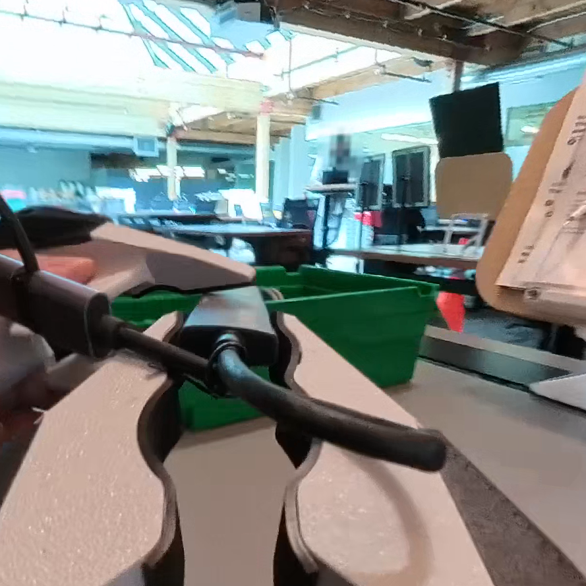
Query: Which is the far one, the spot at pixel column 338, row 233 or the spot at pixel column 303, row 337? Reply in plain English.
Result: Between the spot at pixel column 338, row 233 and the spot at pixel column 303, row 337, the more distant from the lens is the spot at pixel column 338, row 233.
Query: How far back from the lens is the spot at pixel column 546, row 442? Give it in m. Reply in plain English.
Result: The camera depth at the spot at pixel column 546, row 442 is 0.431 m.
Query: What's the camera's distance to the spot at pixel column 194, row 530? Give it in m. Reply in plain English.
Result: Relative to the camera, the spot at pixel column 194, row 530 sits at a depth of 0.275 m.
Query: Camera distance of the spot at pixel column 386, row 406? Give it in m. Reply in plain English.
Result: Seen from the camera, the spot at pixel column 386, row 406 lies at a depth of 0.100 m.
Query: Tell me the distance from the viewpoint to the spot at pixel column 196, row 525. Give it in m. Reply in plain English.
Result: The z-distance from the camera to the spot at pixel column 196, row 525 is 0.280 m.
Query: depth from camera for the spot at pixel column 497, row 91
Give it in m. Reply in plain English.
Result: The depth of the spot at pixel column 497, row 91 is 2.006 m.
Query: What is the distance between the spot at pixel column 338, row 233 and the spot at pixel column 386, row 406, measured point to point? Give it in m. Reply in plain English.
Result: Going straight from the spot at pixel column 338, row 233 to the spot at pixel column 386, row 406 covers 4.982 m.
